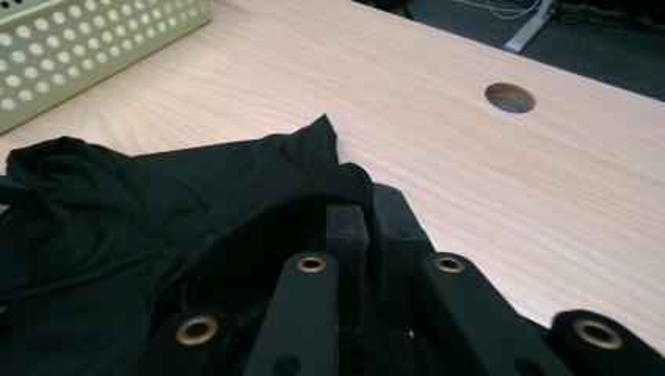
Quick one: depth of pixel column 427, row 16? 163.7 cm.
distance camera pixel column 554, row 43 151.7 cm.
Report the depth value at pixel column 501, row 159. 29.4 cm.
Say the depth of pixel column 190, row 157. 29.0 cm.
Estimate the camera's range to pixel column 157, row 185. 26.9 cm.
